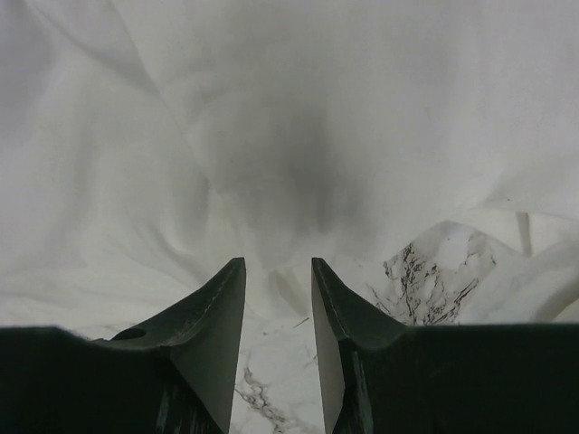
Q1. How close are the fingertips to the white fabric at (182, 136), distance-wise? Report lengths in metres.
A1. About 0.068m from the white fabric at (182, 136).

